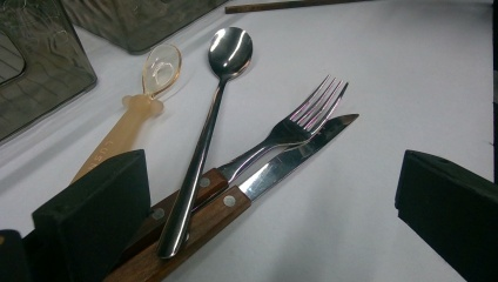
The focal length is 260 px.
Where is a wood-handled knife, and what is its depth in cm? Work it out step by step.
Position in the image: (223, 202)
Edge pixels: (209, 171), (243, 212)
Apparent size = sqrt((243 - 209)^2 + (212 - 171)^2) = 53 px
Physical size ≈ 2.8 cm
Distance from the camera = focal length * physical size / apparent size = 260 * 2.8 / 53 = 13.7 cm
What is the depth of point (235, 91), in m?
0.192
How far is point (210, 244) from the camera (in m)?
0.123
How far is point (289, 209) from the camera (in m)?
0.138
